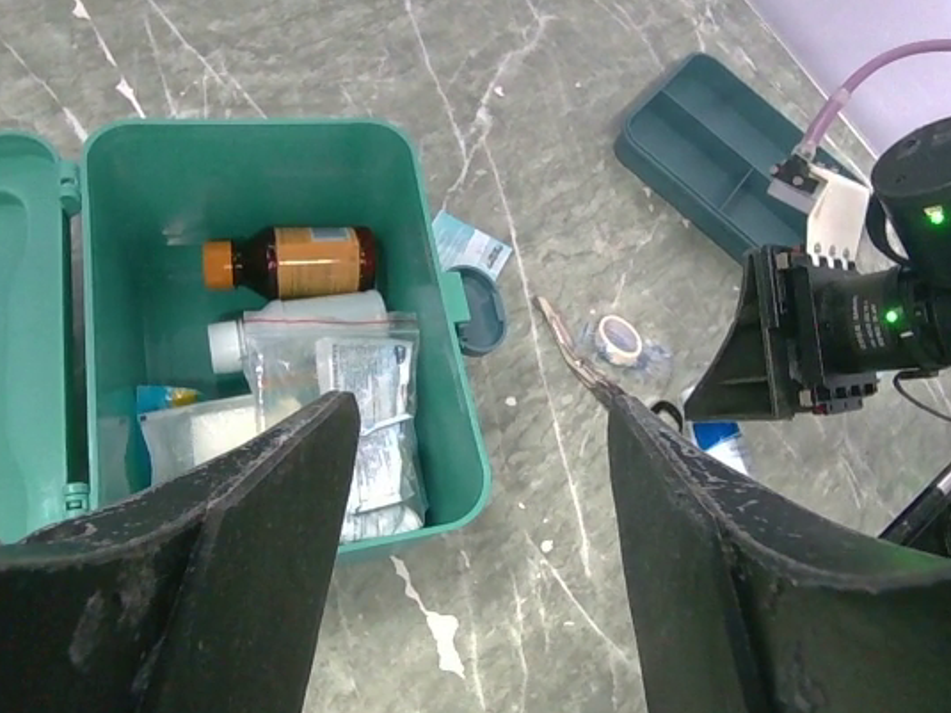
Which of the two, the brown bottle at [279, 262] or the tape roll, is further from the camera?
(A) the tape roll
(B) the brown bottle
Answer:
A
